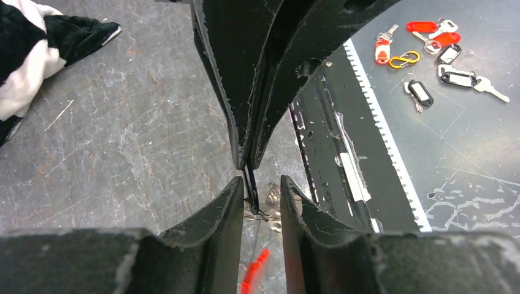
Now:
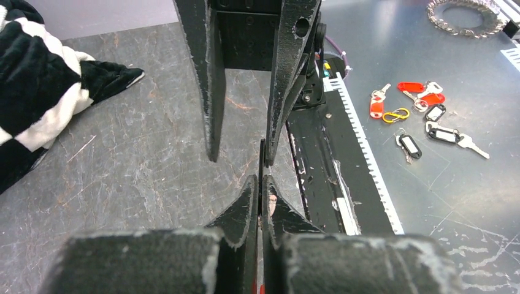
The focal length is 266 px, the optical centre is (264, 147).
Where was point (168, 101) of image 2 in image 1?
[149, 58]
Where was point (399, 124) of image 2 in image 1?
[408, 69]
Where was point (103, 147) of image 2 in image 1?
[82, 113]
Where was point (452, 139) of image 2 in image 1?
[468, 83]
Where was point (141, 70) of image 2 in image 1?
[117, 24]
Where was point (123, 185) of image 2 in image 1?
[108, 151]
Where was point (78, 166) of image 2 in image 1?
[58, 134]
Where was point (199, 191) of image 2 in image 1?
[190, 153]
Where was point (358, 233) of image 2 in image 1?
[364, 189]
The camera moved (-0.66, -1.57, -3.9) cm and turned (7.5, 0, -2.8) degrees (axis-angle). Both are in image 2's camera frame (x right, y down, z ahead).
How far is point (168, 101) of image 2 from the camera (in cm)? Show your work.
Same point in image 1: (149, 58)
Lens distortion: small
Without the rotation = (149, 58) rotated by (-7.5, 0, 2.8) degrees = (157, 90)
Disparity in x = 157 − 168 = -11 px
Pixels from centre = 157 − 264 = -107 px
Depth = (focal length × move right − pixels from centre × move ahead) / disparity = (266 × (-0.66) − (-107) × (-3.9)) / (-11) = (-175.56 − 417.3) / (-11) = -592.86 / (-11) = 53.9 cm
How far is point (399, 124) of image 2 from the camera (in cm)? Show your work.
Same point in image 1: (408, 69)
Lens distortion: small
Without the rotation = (408, 69) rotated by (-7.5, 0, 2.8) degrees = (407, 112)
Disparity in y = 112 − 124 = -12 px
Pixels from centre = 112 − 147 = -35 px
Depth = (focal length × move down − pixels from centre × move ahead) / disparity = (266 × (-1.57) − (-35) × (-3.9)) / (-12) = (-417.62 − 136.5) / (-12) = -554.12 / (-12) = 46.2 cm
